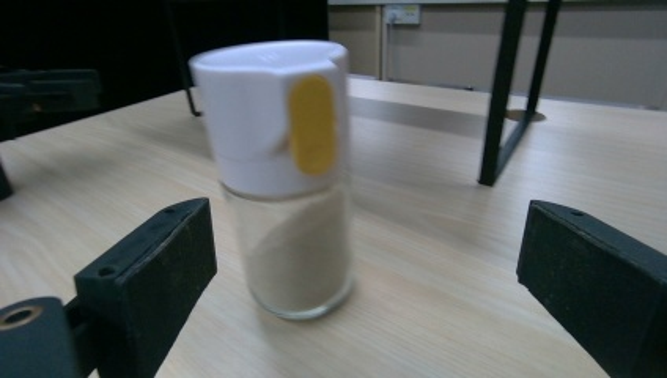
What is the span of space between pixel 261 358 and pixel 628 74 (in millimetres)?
1431

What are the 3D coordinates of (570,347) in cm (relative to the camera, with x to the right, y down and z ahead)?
(11.3, 7.5, 16.2)

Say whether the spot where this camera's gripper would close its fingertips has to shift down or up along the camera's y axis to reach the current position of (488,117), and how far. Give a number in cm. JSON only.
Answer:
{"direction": "up", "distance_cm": 6.0}

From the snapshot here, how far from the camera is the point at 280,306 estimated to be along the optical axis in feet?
0.566

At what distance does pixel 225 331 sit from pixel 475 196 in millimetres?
212

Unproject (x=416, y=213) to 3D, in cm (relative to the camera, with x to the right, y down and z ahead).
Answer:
(6.4, 1.9, 26.5)

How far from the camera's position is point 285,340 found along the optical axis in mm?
172

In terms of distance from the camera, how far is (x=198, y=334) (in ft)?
0.584

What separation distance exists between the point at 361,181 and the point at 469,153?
0.401 feet

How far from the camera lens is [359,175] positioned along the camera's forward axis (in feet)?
1.057

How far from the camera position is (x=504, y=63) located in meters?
0.237

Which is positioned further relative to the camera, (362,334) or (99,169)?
(99,169)

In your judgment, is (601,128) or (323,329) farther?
(601,128)

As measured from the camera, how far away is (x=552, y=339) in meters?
0.166

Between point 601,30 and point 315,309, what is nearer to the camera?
point 315,309

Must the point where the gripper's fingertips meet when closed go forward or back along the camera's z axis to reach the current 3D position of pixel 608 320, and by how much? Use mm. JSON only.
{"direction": "back", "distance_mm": 44}

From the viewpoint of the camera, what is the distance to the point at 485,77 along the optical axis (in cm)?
138.0

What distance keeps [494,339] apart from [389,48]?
1.615 meters

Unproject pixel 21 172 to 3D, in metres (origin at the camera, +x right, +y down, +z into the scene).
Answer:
(-0.340, -0.018, 0.370)

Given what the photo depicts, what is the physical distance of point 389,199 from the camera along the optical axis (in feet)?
0.935

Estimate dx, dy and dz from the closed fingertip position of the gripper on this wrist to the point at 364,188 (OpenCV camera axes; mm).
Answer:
(18, -7, 190)

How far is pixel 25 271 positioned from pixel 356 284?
0.223m

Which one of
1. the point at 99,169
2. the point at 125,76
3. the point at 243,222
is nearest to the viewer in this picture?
the point at 243,222

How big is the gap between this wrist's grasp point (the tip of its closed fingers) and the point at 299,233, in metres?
0.043

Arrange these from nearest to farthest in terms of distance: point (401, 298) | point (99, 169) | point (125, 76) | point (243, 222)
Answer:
point (243, 222), point (401, 298), point (99, 169), point (125, 76)

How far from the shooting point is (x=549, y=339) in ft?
0.544

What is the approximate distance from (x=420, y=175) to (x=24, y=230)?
333 millimetres
